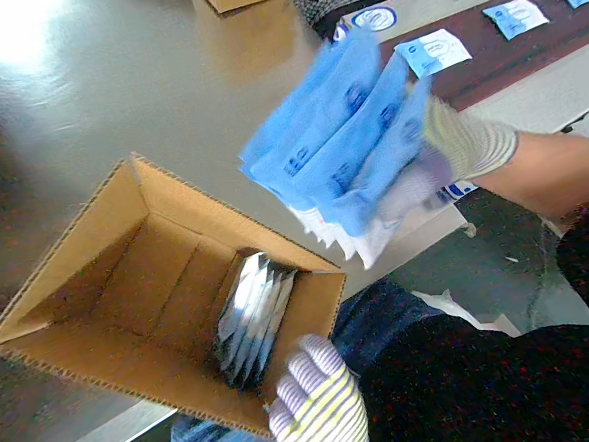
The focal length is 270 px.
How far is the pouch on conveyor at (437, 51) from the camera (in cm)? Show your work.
Endpoints: (394, 47), (471, 58)
True size ~ 15.2 cm
Size in the image = sqrt((471 - 394)**2 + (58 - 47)**2) = 78 px
Distance = focal length * true size / size in the image = 270 * 15.2 / 78 = 52.6 cm
